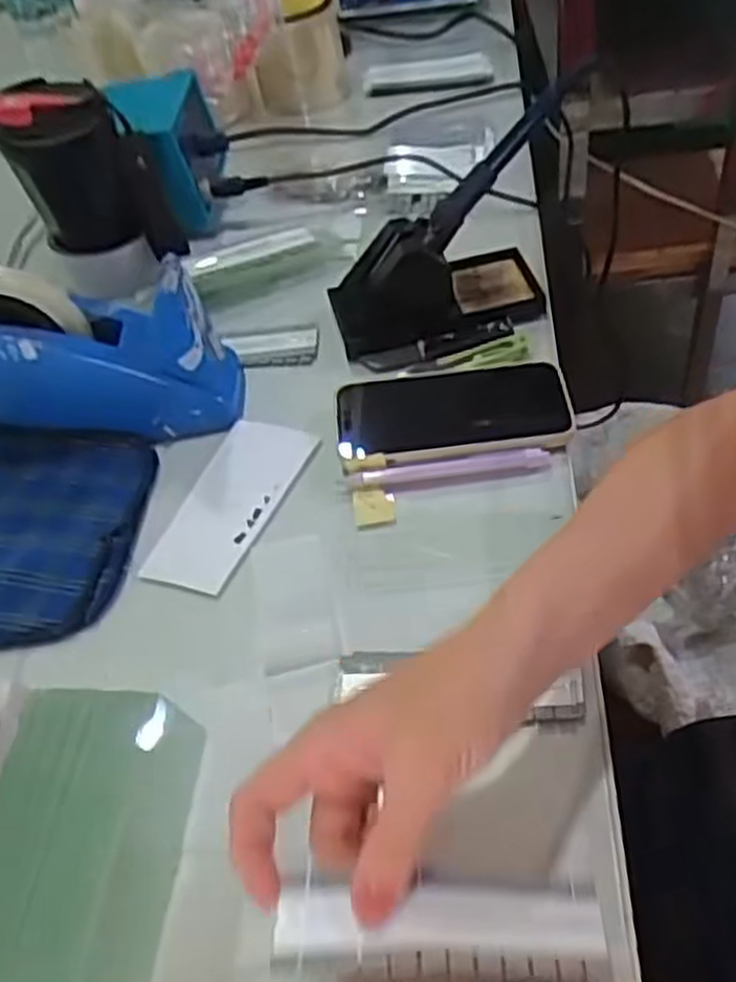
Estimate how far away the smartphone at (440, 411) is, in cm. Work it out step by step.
Edge pixels: (336, 430), (568, 399)
Real size across the view ≈ 16.2 cm
Apparent size = sqrt((568 - 336)^2 + (430 - 399)^2) = 234 px
Focal length ≈ 810 px
Depth = focal length * real size / apparent size = 810 * 16.2 / 234 = 56.1 cm
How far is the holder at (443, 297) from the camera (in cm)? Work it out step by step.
Edge pixels: (328, 296), (545, 296)
Real size across the view ≈ 16.3 cm
Apparent size = 545 - 328 = 217 px
Depth = focal length * real size / apparent size = 810 * 16.3 / 217 = 60.8 cm
